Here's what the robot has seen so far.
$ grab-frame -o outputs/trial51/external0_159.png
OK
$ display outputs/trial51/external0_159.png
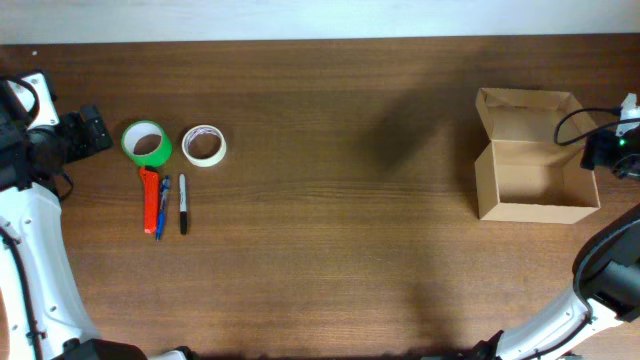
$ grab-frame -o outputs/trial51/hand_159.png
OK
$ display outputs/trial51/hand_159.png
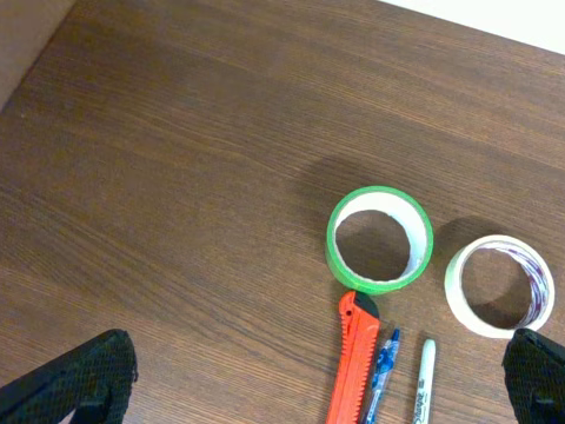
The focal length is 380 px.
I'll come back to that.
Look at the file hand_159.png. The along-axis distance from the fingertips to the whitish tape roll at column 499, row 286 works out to 22.3 cm.
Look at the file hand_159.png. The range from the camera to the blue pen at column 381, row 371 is 32.8 cm.
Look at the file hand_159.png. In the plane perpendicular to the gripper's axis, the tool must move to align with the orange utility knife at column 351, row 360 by 2.5 cm to the right and 18.3 cm down.
